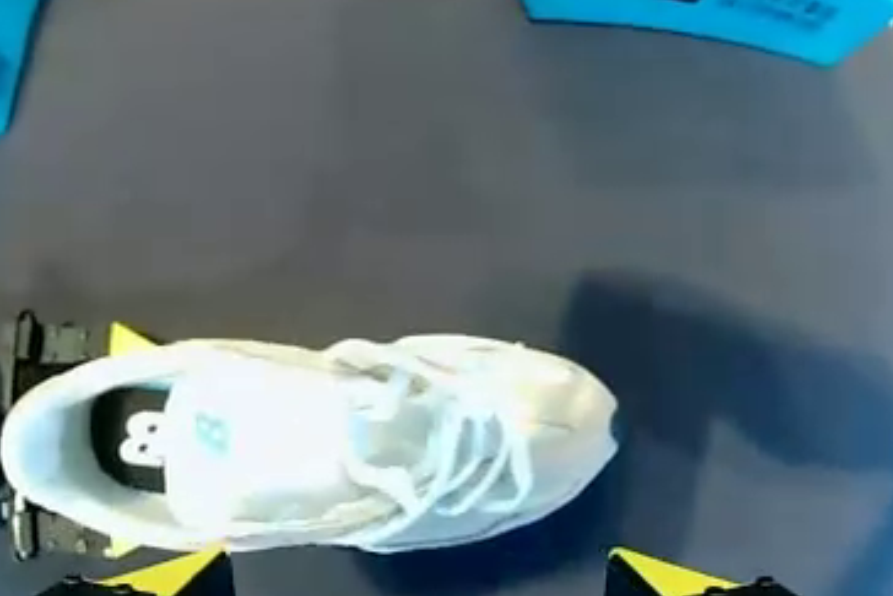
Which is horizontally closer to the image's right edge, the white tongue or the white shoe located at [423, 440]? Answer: the white shoe
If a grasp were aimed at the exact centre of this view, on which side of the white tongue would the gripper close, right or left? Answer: right
